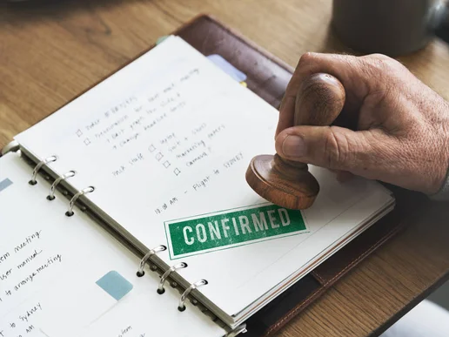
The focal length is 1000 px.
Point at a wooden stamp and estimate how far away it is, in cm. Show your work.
Pixel: (291, 172)
Opposite edges: (271, 202), (329, 75)
Span in the image = √((329 − 271)² + (202 − 75)²) = 140 px
True span ≈ 8.8 cm
Depth = focal length × true span / span in the image = 1000 × 8.8 / 140 = 62.9 cm
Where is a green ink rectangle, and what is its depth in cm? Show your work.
Pixel: (231, 228)
Opposite edges: (168, 239), (302, 218)
Span in the image = √((302 − 168)² + (239 − 218)²) = 136 px
True span ≈ 8.6 cm
Depth = focal length × true span / span in the image = 1000 × 8.6 / 136 = 63.2 cm
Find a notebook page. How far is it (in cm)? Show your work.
Pixel: (193, 170)
Opposite edges: (76, 99), (321, 251)
Span in the image = √((321 − 76)² + (251 − 99)²) = 288 px
True span ≈ 19.2 cm
Depth = focal length × true span / span in the image = 1000 × 19.2 / 288 = 66.7 cm
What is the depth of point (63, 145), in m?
0.67
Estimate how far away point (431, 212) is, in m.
0.67
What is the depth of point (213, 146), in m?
0.67
